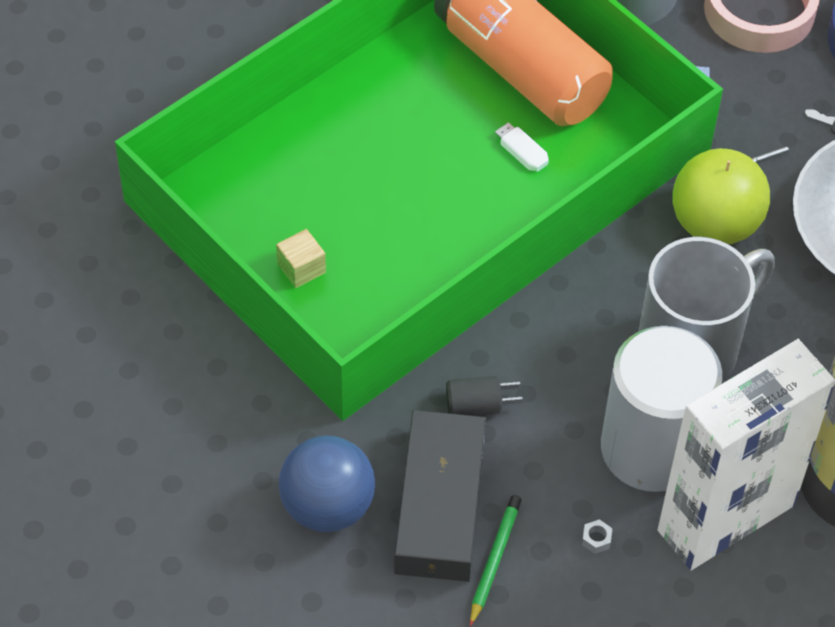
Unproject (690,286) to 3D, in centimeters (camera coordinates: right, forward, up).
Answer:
(20.1, 165.4, 2.0)

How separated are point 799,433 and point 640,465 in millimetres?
129

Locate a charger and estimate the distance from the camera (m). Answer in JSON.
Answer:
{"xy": [478, 395], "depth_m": 1.610}

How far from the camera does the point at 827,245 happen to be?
1.705m

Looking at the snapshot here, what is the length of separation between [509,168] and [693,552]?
366 mm

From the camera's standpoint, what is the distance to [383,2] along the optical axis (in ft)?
5.874

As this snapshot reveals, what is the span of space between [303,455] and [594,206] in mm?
312

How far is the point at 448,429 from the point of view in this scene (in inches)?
62.42

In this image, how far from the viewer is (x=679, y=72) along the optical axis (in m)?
1.729

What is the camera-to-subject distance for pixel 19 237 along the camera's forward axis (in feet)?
5.601

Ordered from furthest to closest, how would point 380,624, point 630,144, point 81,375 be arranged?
point 630,144, point 81,375, point 380,624

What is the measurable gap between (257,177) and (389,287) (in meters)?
0.145

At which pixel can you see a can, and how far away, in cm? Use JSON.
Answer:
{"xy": [653, 402], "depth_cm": 150.8}

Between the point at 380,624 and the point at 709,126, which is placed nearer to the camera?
the point at 380,624

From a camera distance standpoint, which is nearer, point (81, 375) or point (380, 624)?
point (380, 624)

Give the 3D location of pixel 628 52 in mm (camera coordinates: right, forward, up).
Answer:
(166, 1771, 206)

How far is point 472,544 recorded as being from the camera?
5.041ft

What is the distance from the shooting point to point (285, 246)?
5.483 feet

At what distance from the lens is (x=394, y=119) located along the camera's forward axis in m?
1.773
